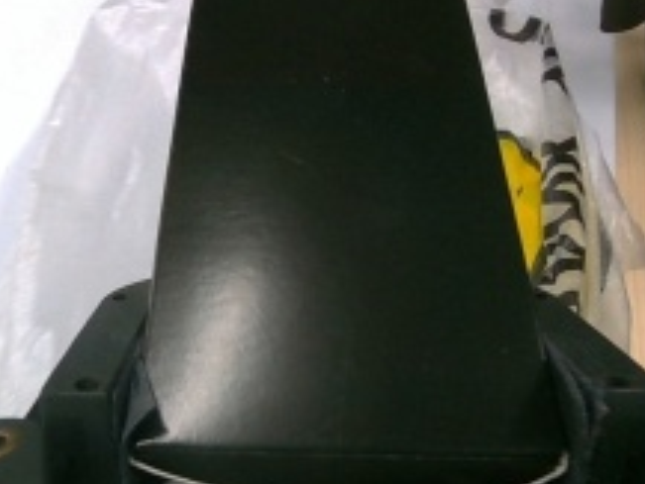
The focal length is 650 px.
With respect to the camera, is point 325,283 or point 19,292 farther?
point 19,292

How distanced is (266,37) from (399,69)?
27 millimetres

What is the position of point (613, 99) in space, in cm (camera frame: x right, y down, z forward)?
(15.8, -7.7, 37.4)

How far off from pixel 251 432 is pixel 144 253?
21.5 cm

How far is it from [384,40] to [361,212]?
0.047m

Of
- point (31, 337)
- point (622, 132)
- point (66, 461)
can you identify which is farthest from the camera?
point (622, 132)

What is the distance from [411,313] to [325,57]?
5.8 centimetres

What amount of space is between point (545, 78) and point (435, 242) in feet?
0.706

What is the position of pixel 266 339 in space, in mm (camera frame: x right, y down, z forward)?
(-7, 13, 82)

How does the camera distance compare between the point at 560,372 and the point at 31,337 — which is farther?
the point at 31,337

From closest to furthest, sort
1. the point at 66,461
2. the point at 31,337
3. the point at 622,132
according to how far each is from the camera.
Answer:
the point at 66,461 → the point at 31,337 → the point at 622,132

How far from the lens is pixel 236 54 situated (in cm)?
12.1

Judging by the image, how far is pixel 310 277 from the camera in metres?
0.087

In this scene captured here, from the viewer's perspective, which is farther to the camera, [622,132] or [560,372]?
[622,132]

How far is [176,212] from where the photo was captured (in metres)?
0.092

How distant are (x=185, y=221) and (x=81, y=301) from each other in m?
0.191

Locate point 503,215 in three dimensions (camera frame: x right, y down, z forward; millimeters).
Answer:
(26, -4, 95)

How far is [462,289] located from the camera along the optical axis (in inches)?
3.44

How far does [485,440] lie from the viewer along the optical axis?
7.5cm

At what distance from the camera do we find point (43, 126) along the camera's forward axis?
1.057ft

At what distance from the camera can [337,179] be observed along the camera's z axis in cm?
9.8

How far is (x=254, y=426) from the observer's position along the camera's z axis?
0.075m

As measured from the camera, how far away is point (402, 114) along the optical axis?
0.109 meters
